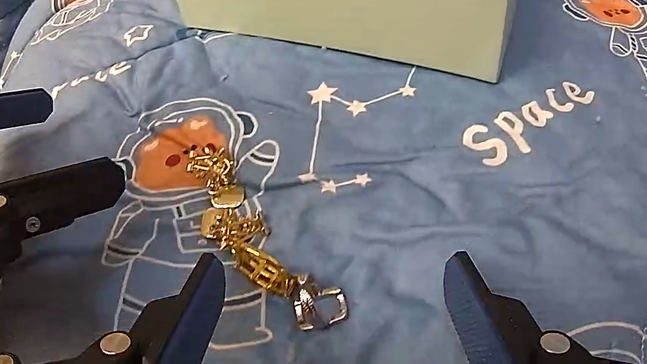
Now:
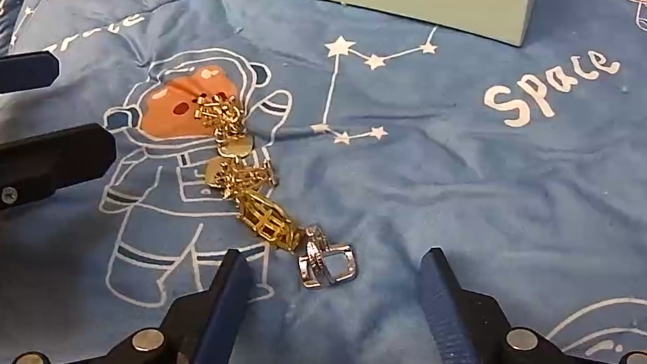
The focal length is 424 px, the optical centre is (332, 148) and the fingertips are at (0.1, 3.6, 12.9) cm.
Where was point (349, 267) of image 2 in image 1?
[341, 309]
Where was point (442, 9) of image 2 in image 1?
[419, 51]
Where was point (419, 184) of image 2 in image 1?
[404, 227]
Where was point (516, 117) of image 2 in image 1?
[494, 155]
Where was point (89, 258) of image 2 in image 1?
[97, 308]
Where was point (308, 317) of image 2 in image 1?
[305, 357]
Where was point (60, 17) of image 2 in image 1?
[47, 64]
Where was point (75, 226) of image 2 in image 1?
[83, 274]
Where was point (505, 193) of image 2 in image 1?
[485, 230]
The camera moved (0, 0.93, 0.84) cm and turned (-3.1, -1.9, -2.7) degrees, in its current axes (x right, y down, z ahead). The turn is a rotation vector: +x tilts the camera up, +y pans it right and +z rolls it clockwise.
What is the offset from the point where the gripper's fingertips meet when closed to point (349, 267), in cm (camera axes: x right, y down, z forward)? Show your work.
In image 1: (341, 309)
Lens distortion: too large to triangulate
Depth by eye ≈ 12.1 cm
Right of the camera = (x − centre x) × depth / focal length = (349 − 332) × 12.1 / 424 = 0.5 cm
Down from the camera = (y − centre y) × depth / focal length = (267 − 148) × 12.1 / 424 = 3.4 cm
Offset = (right, down, depth) − fingertips = (0.5, 3.4, 12.1) − (0.1, 3.6, 12.9) = (0.4, -0.2, -0.8) cm
Between the fingers? yes
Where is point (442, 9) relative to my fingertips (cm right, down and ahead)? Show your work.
In image 1: (419, 51)
Lens distortion: too large to triangulate
Depth by eye ≈ 18.0 cm
Right of the camera ≈ 5.0 cm
Down from the camera ≈ -6.2 cm
Offset = (right, down, depth) − fingertips = (5.0, -6.2, 18.0) − (0.1, 3.6, 12.9) = (4.9, -9.8, 5.1) cm
Between the fingers? no
